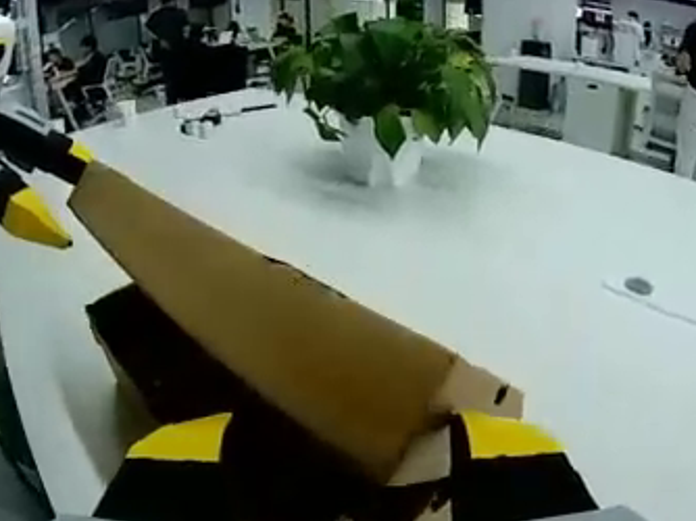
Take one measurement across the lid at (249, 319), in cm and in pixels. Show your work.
Real span ≈ 3.9 cm
Endpoints: (223, 364), (284, 262)
Apparent span = √((284 - 223)² + (364 - 262)²) = 119 px
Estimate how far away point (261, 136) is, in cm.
107.8
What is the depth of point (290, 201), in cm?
71.2
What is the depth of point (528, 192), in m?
0.715
